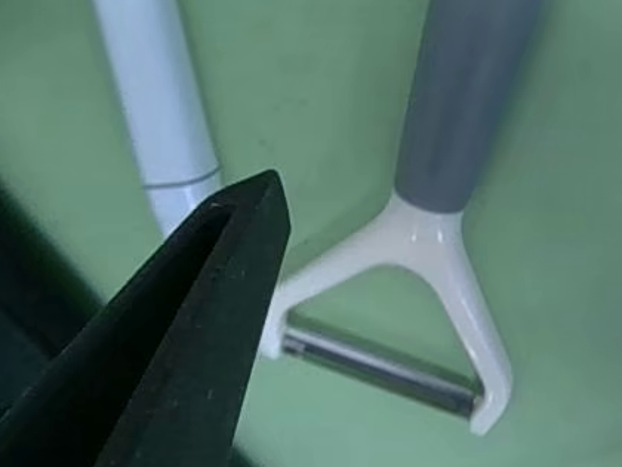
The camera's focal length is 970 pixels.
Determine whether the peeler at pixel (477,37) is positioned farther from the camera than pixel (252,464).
No
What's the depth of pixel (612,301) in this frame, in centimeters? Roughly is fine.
Approximately 23cm
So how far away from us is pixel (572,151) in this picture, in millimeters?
Approximately 220mm
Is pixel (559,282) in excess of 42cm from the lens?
No
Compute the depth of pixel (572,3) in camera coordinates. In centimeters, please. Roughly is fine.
Approximately 21cm
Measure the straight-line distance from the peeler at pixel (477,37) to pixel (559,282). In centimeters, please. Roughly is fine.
Approximately 6cm
